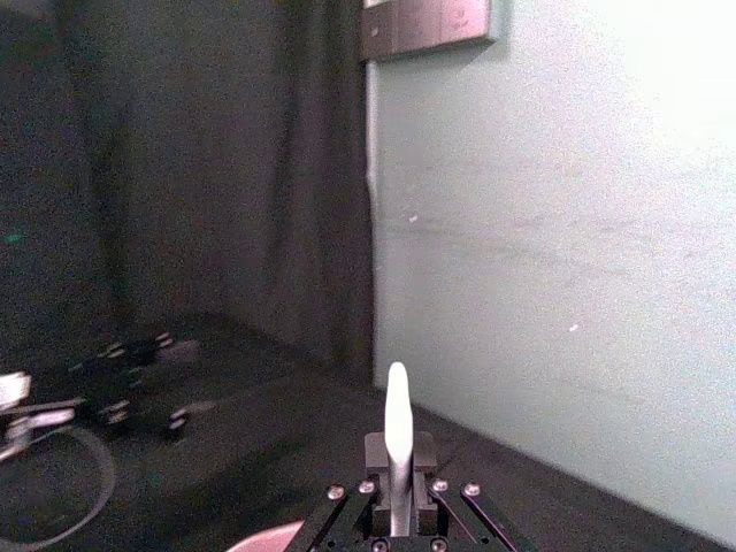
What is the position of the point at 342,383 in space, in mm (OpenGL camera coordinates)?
(-34, -144, -610)

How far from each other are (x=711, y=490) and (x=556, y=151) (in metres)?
0.527

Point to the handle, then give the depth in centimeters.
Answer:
(397, 418), 14.8 centimeters

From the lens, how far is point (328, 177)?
895 mm

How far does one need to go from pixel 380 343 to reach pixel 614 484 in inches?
19.81

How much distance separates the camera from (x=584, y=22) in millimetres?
622

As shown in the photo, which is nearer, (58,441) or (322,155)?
(58,441)

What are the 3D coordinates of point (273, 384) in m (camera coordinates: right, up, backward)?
(-0.126, -0.145, -0.609)

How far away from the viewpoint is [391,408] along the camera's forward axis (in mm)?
151

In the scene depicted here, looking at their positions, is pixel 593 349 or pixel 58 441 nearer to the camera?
pixel 58 441

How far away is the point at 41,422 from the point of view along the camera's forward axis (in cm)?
32.6

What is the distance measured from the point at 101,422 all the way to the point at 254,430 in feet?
0.636

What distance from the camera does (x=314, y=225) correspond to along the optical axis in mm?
916

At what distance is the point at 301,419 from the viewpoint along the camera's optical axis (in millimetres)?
528

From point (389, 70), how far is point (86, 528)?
821 mm

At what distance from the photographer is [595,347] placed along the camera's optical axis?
0.695 meters

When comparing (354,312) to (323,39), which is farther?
(354,312)

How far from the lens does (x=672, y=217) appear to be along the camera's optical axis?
1.961 feet
